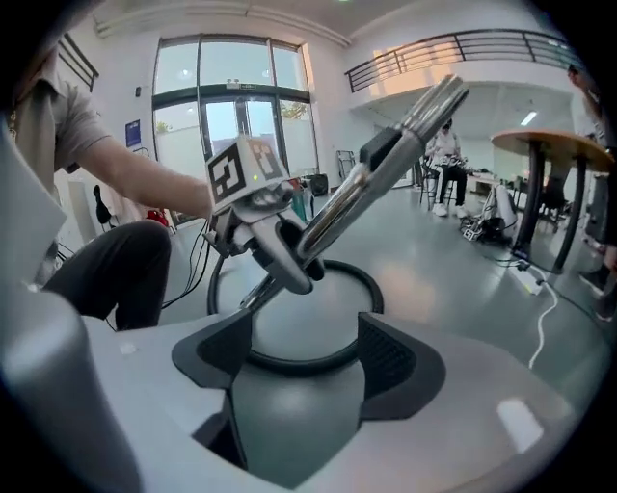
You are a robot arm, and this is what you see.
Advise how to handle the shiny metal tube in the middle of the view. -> grip it firmly so it doesn't slip
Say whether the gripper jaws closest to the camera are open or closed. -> open
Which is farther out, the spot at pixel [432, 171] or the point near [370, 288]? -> the spot at pixel [432, 171]
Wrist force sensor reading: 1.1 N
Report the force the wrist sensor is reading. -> The wrist force sensor reads 1.1 N.
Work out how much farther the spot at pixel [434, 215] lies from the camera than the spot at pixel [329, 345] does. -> 34.4in
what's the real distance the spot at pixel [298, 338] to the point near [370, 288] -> 12.8in
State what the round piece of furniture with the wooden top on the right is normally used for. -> putting things on
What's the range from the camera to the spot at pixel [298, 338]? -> 15.7in
